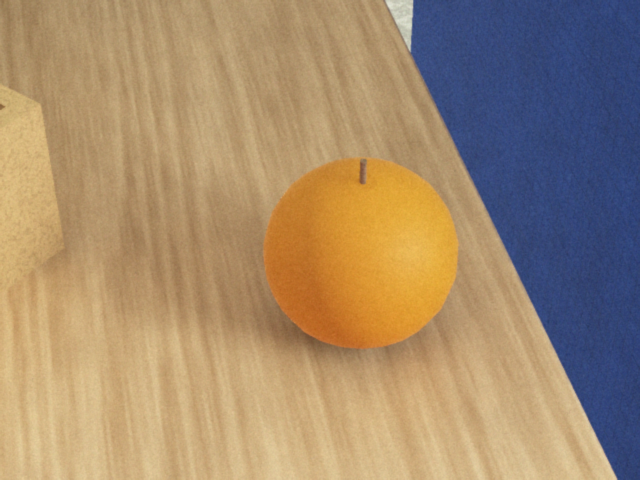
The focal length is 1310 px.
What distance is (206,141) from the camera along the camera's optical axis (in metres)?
0.622

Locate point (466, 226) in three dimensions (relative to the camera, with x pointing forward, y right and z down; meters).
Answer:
(0.575, 0.064, -0.006)

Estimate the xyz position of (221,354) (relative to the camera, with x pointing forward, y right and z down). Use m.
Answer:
(0.516, -0.039, 0.045)

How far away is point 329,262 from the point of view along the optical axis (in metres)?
0.474

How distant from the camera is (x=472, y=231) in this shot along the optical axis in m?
0.573

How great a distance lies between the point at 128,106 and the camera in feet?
2.113

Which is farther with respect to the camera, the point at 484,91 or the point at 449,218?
the point at 484,91

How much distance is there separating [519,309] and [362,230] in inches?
3.79

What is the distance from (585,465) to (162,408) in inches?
6.22

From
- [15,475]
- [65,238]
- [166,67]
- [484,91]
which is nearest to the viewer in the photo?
[15,475]

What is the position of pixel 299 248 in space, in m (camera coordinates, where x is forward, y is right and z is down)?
(0.480, -0.008, 0.003)

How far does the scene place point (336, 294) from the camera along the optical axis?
0.476 m

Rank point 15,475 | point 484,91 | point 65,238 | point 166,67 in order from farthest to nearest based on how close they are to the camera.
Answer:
point 484,91 > point 166,67 > point 65,238 > point 15,475

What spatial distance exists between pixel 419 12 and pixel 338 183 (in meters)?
1.132

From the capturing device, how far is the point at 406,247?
1.560ft

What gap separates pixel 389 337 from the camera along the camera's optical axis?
1.613 ft

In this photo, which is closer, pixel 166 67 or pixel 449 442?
pixel 449 442

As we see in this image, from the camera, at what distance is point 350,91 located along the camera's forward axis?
0.654m

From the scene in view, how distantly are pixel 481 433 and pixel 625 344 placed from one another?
2.047 ft

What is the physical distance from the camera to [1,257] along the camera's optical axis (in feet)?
1.750

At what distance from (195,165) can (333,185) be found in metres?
0.137

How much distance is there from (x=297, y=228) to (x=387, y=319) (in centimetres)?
4.7
